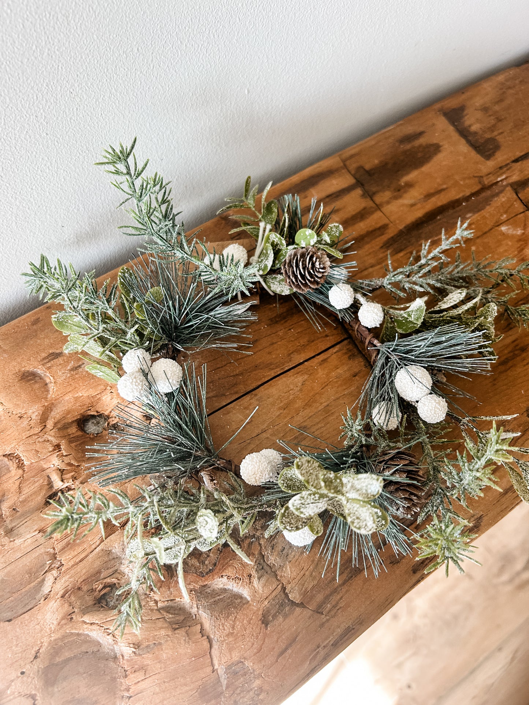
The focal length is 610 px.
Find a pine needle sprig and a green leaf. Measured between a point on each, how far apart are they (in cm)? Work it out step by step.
Pine needle sprig: at (185, 308), depth ~ 40.4 cm
Green leaf: at (362, 485), depth ~ 31.0 cm
Difference in the image plane ~ 14.1 cm
Depth difference = 40.4 - 31.0 = 9.4 cm
Total distance = sqrt(difference in the image plane**2 + depth difference**2) = sqrt(14.1**2 + 9.4**2) = 16.9 cm
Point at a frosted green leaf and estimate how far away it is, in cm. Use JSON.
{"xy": [365, 517], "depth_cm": 30.9}
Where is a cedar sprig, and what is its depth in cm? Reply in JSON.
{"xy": [445, 544], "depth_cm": 31.1}
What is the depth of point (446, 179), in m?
0.507
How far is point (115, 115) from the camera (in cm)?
39.7
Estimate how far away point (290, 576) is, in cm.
39.0
